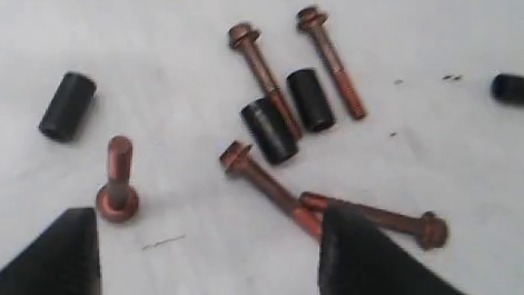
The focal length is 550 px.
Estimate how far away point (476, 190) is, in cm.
30.8
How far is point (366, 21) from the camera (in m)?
0.353
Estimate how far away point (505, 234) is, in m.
0.299
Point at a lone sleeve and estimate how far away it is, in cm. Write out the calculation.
Position in the image: (68, 106)
Endpoints: (52, 140), (84, 75)
Size in the image = √((84 - 52)² + (140 - 75)²) = 72 px
Physical size ≈ 3.6 cm
Distance from the camera = focal length × physical size / size in the image = 550 × 3.6 / 72 = 27.5 cm
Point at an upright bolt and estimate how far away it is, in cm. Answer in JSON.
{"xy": [118, 180], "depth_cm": 22.9}
